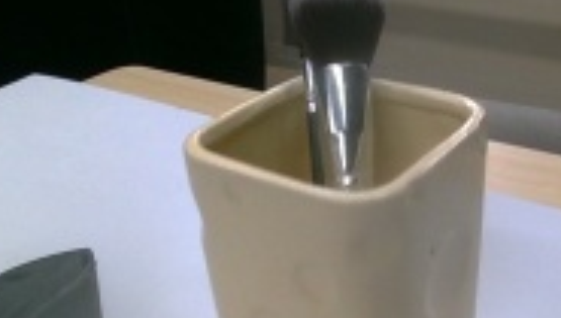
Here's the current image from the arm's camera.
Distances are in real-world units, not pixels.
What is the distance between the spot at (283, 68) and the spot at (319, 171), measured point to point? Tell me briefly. Looks like 163.0 centimeters.
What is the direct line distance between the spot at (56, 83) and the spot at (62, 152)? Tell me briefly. Estimated: 15.5 centimeters.
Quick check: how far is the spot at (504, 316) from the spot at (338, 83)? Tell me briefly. Roughly 13.1 centimeters in a straight line.
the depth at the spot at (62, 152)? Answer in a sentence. I'd say 48.4 centimeters.
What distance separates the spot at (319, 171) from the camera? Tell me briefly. 24.0 centimeters from the camera.
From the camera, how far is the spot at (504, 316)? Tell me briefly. Around 28.1 centimeters.
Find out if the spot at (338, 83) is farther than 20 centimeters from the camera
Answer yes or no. Yes.
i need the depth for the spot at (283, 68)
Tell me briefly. About 185.1 centimeters.
